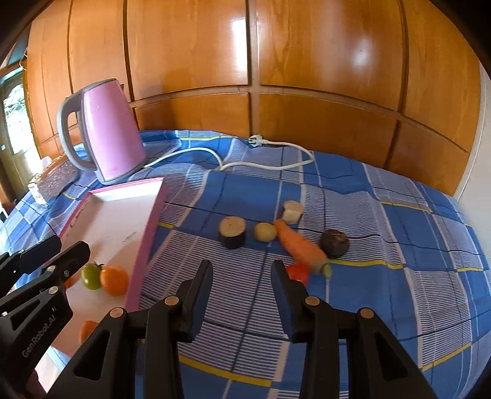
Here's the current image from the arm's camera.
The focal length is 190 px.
The carrot at pixel <304, 251> is approximately 1.1 in in width.
From the lens, the carrot at pixel <304, 251> is about 8.1 in away.
Measured from the camera, the farther of the red tomato at pixel <297, 272> and the pink-rimmed tray at pixel <116, 219> is the pink-rimmed tray.
